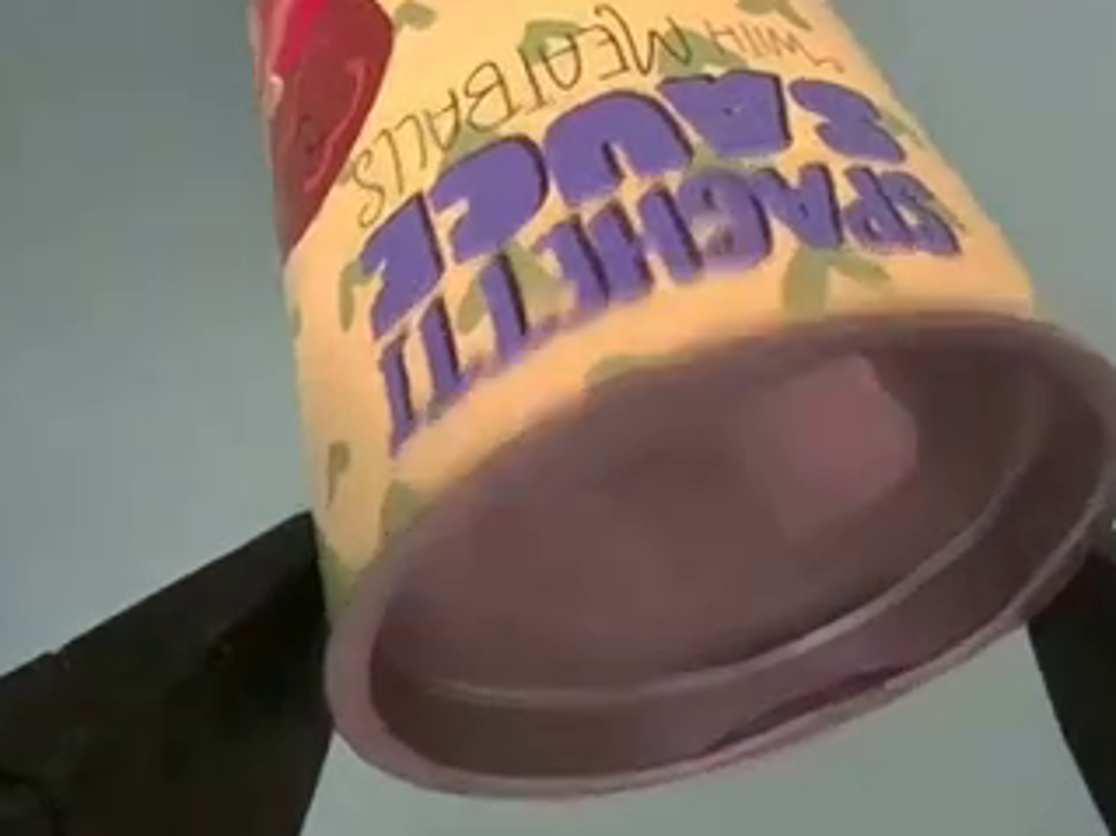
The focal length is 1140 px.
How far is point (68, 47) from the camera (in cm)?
14.0
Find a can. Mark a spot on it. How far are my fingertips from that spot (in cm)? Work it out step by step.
Where the fingertips would meet: at (695, 559), depth ≈ 11.0 cm
Can: at (725, 442), depth ≈ 10.5 cm
Ahead = object depth - fingertip depth = 10.5 - 11.0 = -0.5 cm
Right of the fingertips ≈ 0.2 cm
Down from the fingertips ≈ -1.2 cm
Total distance = sqrt(ahead^2 + right^2 + down^2) = sqrt((-0.5)^2 + 0.2^2 + (-1.2)^2) = 1.3 cm
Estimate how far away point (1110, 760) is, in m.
0.092
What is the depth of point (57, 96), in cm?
14.3
